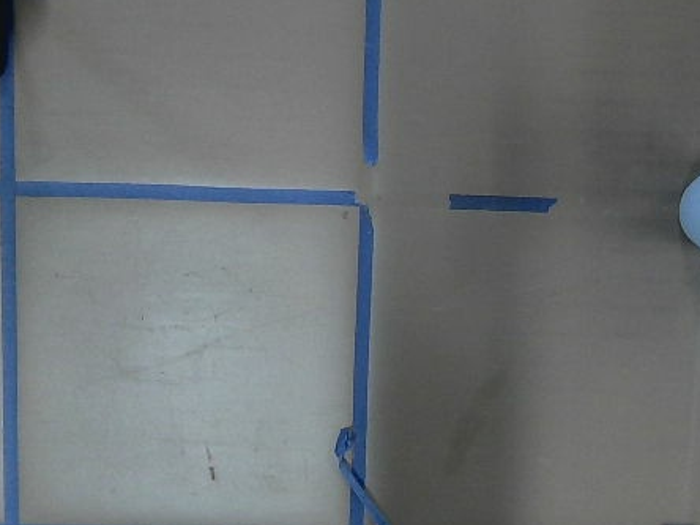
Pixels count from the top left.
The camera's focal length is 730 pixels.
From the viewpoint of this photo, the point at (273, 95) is 19.2 inches away.
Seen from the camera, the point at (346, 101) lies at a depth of 19.2 inches.
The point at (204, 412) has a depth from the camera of 20.1 inches.
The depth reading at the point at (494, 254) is 19.6 inches.
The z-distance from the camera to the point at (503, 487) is 20.2 inches.
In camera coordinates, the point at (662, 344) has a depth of 19.7 inches.
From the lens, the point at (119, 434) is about 20.1 inches away.
